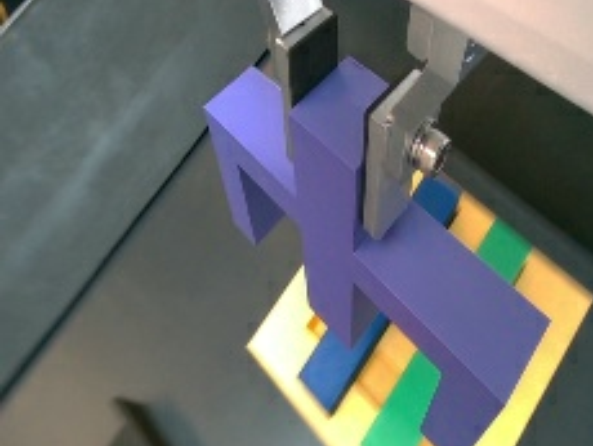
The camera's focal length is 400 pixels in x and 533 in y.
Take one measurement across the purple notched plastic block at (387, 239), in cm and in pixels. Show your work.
Actual span ≈ 15.6 cm
Edge pixels: (240, 75), (515, 382)
Apparent span = √((515 - 240)² + (382 - 75)²) = 412 px
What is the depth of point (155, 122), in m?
0.52
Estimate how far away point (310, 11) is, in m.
0.13
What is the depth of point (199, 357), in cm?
46.5
